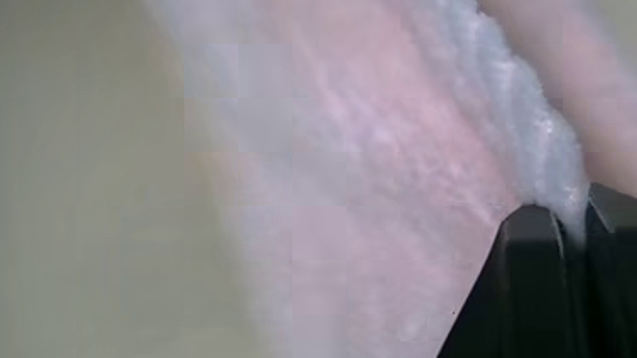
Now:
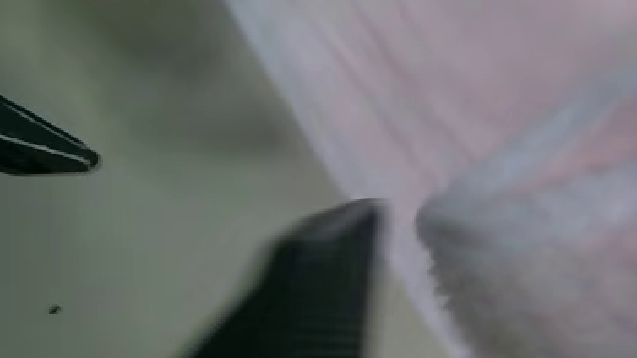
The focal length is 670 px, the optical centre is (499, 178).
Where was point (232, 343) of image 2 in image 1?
on the gripper
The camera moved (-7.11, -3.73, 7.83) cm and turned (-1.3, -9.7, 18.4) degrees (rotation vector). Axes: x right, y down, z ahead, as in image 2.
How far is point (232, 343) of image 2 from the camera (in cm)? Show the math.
Match in image 1: it moves with the camera, so can't triangulate
Depth by eye ≈ 6.7 cm
